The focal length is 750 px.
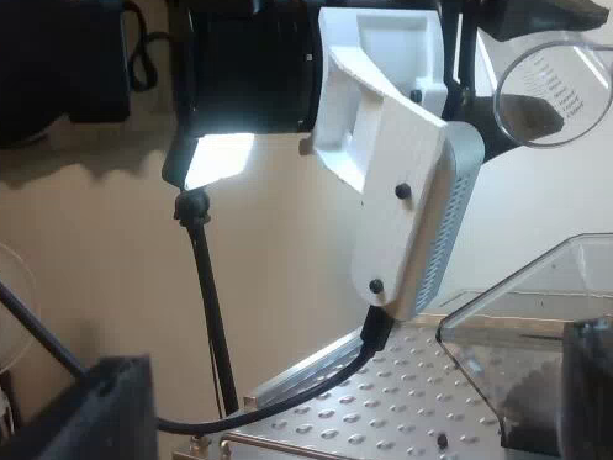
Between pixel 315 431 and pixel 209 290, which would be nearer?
pixel 315 431

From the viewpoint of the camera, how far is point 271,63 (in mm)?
309

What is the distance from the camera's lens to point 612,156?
44.05 inches

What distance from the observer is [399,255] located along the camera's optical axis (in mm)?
281

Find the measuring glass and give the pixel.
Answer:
(555, 86)

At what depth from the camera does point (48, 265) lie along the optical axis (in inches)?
100.95

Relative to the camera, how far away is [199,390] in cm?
211.1

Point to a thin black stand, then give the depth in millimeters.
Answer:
(207, 308), 1393 millimeters

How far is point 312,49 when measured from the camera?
308 millimetres

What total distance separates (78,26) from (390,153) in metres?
0.127

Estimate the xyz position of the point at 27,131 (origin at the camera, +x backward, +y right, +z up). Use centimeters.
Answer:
(-29.6, -10.6, 3.8)

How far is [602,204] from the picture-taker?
3.750 feet

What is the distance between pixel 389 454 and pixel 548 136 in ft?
0.536

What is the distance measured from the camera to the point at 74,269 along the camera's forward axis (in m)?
2.444

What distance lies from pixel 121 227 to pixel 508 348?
1992 mm

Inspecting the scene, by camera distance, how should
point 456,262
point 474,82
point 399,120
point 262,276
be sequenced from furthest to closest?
point 262,276
point 456,262
point 474,82
point 399,120

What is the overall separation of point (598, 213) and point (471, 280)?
0.275 m

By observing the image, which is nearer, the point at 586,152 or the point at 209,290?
the point at 586,152

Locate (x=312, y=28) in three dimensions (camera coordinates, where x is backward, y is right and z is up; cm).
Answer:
(-30.5, 0.3, 8.2)
